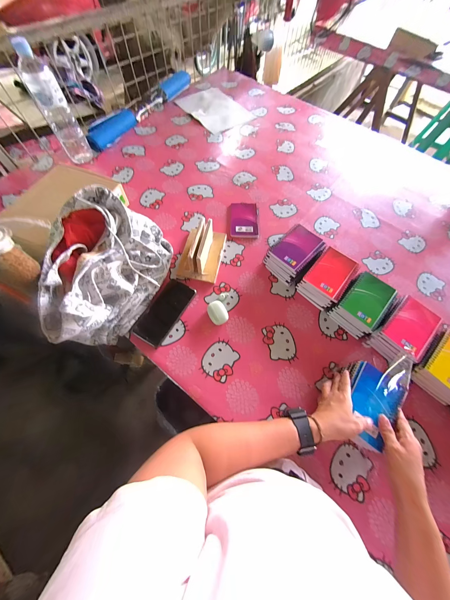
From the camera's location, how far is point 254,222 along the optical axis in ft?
2.069

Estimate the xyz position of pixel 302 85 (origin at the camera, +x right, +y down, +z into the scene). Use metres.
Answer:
(0.603, -1.668, 1.647)

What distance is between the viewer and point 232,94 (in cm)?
95.4

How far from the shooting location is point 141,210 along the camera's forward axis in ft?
2.103

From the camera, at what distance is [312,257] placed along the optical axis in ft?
1.741

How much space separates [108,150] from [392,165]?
1.065 metres

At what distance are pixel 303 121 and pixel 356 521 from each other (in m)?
1.257

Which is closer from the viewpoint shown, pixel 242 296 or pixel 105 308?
pixel 105 308

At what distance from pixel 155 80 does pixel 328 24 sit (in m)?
1.044

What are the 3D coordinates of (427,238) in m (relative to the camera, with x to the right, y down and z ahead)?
(0.615, -0.189, 0.646)

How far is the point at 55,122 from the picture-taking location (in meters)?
0.630

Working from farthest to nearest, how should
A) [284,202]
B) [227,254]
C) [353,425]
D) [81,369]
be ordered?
[81,369] > [284,202] > [227,254] > [353,425]

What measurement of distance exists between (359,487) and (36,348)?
4.900 ft

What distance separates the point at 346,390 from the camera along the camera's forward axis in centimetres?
39.2

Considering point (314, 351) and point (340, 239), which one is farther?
point (340, 239)

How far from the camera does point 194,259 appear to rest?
0.502 meters

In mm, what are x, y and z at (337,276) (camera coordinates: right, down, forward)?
(270, -55, 509)

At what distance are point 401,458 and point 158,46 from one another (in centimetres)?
144.5

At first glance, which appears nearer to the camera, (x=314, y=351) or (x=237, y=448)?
(x=237, y=448)

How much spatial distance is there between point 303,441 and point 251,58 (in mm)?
1644

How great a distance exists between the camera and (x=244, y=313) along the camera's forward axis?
0.523 meters

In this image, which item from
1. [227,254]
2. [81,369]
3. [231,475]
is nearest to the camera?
[231,475]

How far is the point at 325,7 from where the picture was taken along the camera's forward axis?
1.067 meters
